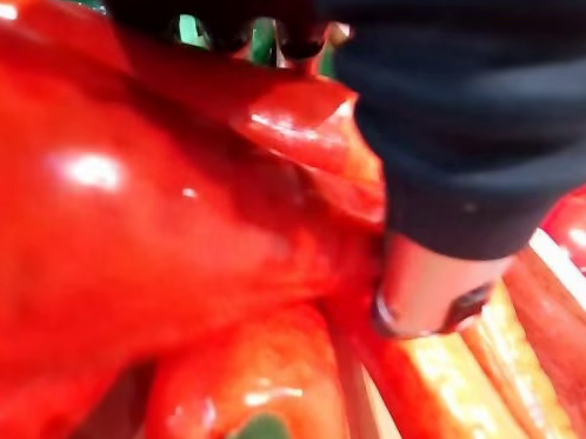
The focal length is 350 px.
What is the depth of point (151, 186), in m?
0.065
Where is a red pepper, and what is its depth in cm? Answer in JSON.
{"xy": [272, 364], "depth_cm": 8.3}
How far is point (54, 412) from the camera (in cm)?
7.4
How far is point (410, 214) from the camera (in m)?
0.069
